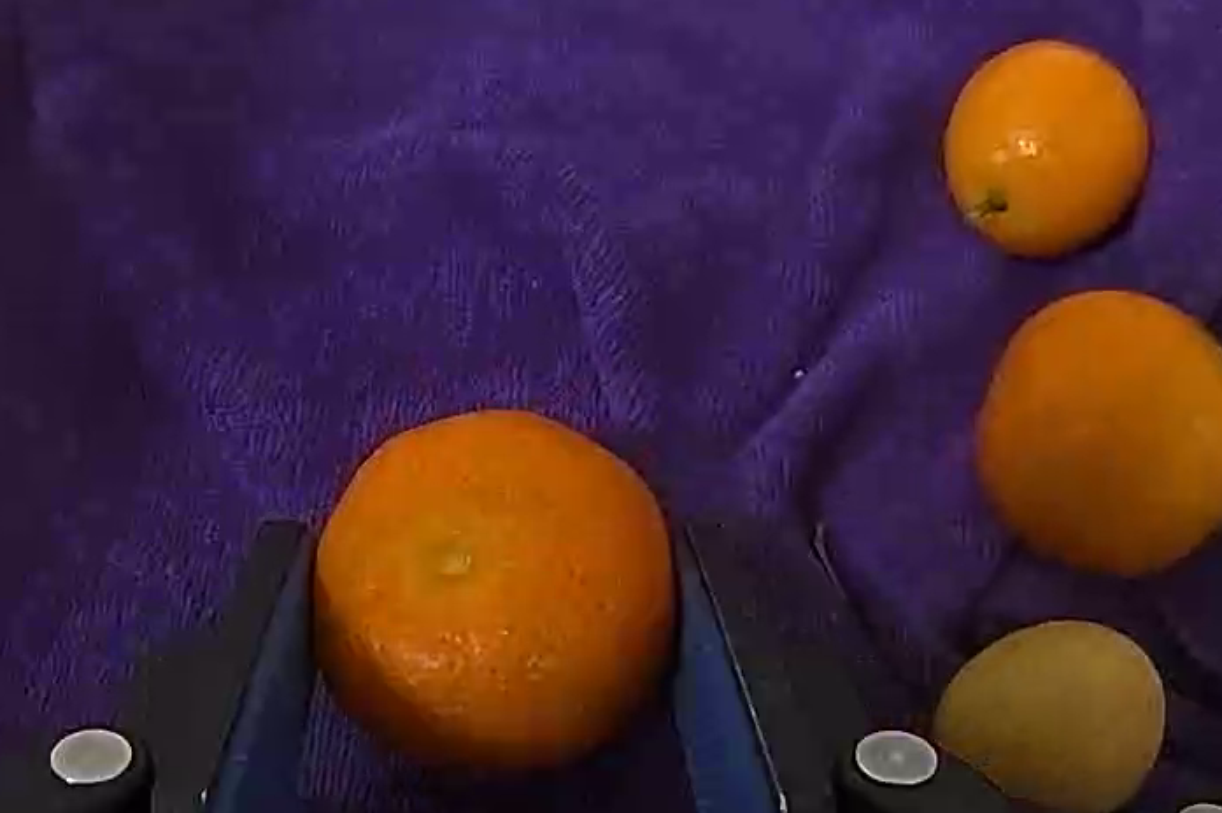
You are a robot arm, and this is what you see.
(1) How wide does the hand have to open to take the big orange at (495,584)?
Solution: Roughly 3.6 cm.
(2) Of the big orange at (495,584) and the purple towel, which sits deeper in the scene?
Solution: That's the purple towel.
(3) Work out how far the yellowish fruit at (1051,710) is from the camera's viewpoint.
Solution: I'd estimate 9.2 cm.
